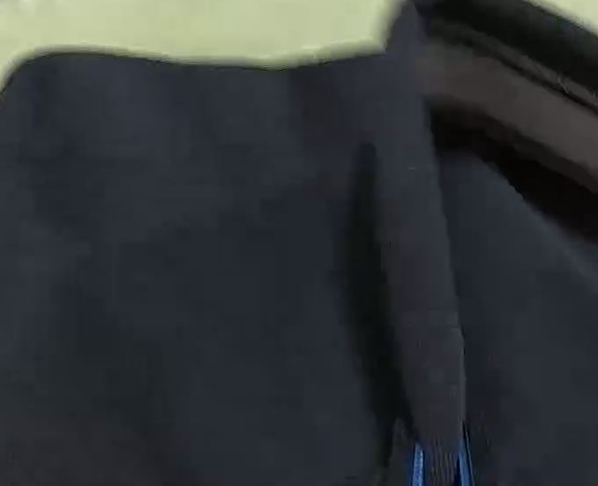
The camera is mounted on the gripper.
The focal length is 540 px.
Estimate how far from the lens pixel (227, 475) is. Measure in inches. 6in
Estimate how far from the lens pixel (480, 78) is. Measure in inches. 6in
Estimate how far from the lens pixel (303, 394) is. Measure in inches. 6in
